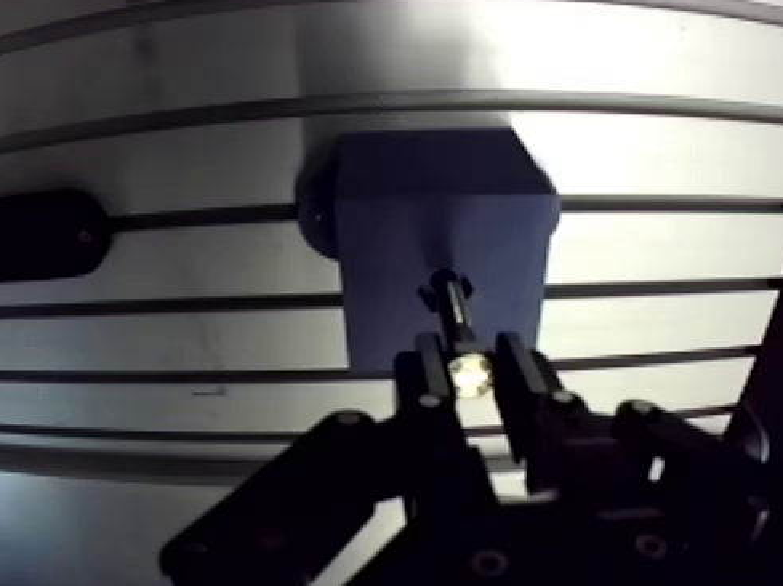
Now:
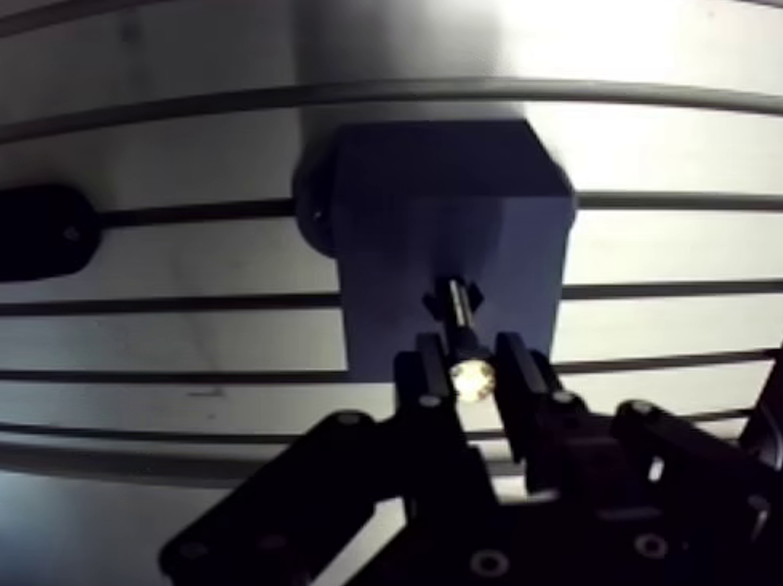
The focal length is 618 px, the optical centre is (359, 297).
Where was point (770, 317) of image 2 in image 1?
[749, 315]
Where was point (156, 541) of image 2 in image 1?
[156, 542]
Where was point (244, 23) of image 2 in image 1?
[251, 39]
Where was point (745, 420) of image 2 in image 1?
[728, 417]
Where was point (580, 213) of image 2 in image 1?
[563, 216]
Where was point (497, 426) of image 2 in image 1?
[496, 423]
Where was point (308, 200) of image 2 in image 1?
[309, 204]
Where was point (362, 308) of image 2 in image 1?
[363, 307]
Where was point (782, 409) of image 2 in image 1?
[773, 418]
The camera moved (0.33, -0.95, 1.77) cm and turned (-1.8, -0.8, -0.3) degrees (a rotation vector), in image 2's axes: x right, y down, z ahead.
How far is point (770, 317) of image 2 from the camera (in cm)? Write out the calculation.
Match in image 1: (749, 315)
Lens distortion: too large to triangulate
Estimated depth ≈ 28.9 cm
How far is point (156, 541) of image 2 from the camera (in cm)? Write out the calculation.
Match in image 1: (156, 542)
Lens distortion: too large to triangulate
Estimated depth ≈ 41.6 cm
